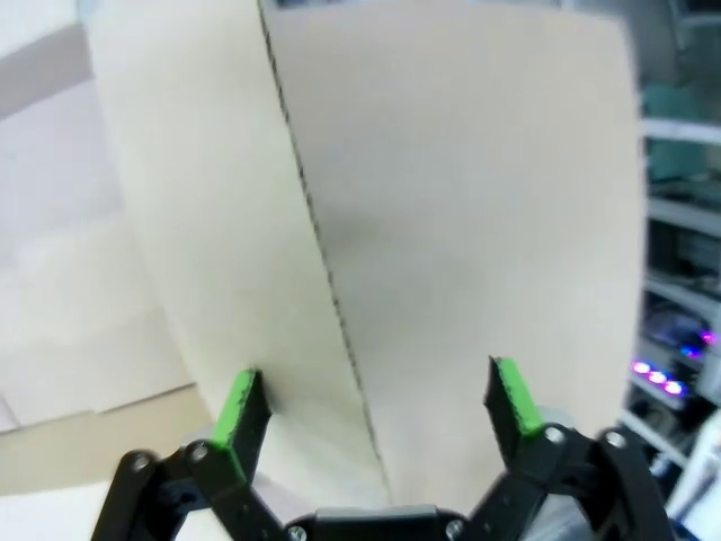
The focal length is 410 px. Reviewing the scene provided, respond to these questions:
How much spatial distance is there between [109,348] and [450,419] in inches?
12.61

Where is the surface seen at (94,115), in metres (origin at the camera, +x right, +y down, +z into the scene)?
(-0.179, -0.111, 0.218)

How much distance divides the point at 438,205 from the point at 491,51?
14.0cm

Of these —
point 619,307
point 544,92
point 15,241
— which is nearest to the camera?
point 15,241

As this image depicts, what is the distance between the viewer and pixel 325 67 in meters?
0.260

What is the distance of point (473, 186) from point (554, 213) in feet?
0.319

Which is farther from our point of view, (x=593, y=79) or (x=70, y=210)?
(x=593, y=79)

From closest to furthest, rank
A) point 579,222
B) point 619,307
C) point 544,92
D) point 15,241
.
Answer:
point 15,241 → point 544,92 → point 579,222 → point 619,307

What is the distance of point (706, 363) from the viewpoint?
1.000m

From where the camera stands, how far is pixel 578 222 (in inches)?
14.37

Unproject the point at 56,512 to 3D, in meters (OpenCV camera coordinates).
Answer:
(-0.212, 0.162, 0.194)

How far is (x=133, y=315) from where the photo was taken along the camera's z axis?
0.878 feet

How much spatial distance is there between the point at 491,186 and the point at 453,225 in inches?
1.91

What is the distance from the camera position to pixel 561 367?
0.420 m

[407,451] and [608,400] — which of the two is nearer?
[407,451]

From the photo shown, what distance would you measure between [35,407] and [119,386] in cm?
9.8

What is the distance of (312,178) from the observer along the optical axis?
0.283m

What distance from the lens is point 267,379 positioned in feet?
0.474

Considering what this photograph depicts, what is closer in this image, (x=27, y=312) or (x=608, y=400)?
(x=27, y=312)

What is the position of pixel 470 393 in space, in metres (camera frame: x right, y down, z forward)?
(0.109, 0.113, 0.388)

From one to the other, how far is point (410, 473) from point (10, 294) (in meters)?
0.416

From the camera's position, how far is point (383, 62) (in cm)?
27.0

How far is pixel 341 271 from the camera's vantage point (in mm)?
311
